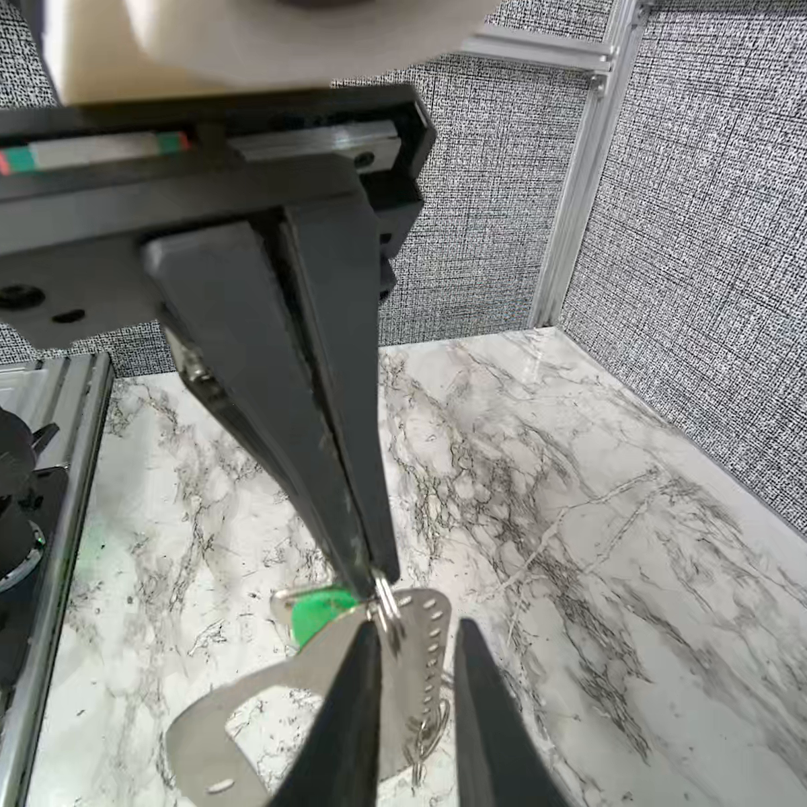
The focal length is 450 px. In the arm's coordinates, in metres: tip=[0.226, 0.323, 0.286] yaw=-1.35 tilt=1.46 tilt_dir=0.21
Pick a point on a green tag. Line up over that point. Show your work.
Green tag: pixel (321, 606)
Spot straight below the gripper: (405, 693)
Error right in the image ≈ -0.023 m
Error up in the image ≈ 0.018 m
Image right, in the arm's axes = (cos(yaw), sin(yaw)) = (cos(-1.35), sin(-1.35)) = (0.219, -0.976)
Image up, in the arm's axes = (-sin(yaw), cos(yaw)) = (0.976, 0.219)
Move = error right · image right + error up · image up = -0.023 · (0.219, -0.976) + 0.018 · (0.976, 0.219) = (0.013, 0.026) m
Goal = tip + move = (0.226, 0.323) + (0.013, 0.026) = (0.239, 0.349) m
Distance to move = √(0.013² + 0.026²) = 0.029 m
Lined up already (within 0.02 m)? 0.029 ≥ 0.02, so no
